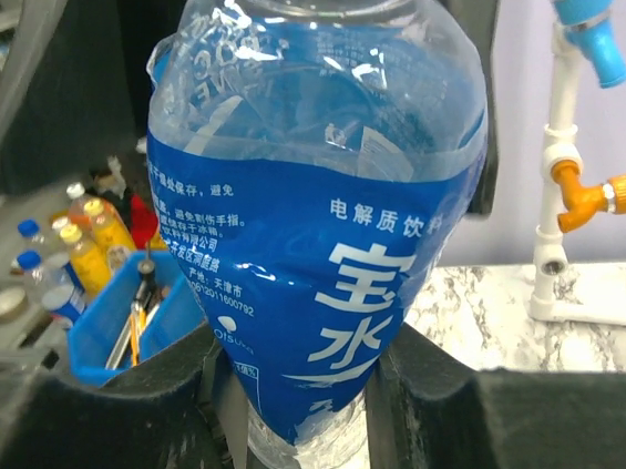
### What's the range from the camera to the spot at pixel column 149, row 411, in millimeters? Tell me briefly.
Maybe 51 millimetres.

### Find a bottle and give the pixel.
column 318, row 212

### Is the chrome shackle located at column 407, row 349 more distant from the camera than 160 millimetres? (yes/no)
I don't see a chrome shackle.

### Tell me if the spot at pixel column 98, row 27 is nearer to the camera than 50 millimetres. (yes/no)
no

